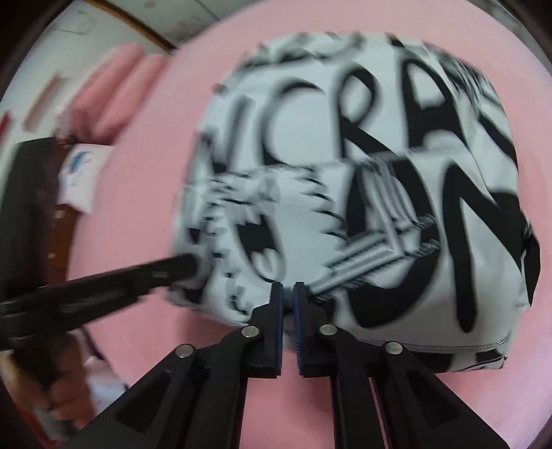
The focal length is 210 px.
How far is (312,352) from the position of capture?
7.1 cm

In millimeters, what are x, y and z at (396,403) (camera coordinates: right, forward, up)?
(34, 42, -50)

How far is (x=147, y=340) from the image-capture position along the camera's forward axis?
0.905ft

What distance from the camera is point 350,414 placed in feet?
0.13

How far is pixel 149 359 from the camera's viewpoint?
266 millimetres

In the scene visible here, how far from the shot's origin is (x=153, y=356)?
0.26m

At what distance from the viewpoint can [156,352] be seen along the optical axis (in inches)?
10.16

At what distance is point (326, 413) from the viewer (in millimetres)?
138

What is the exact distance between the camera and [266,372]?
6.5cm

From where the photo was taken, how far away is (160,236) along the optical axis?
0.985 feet
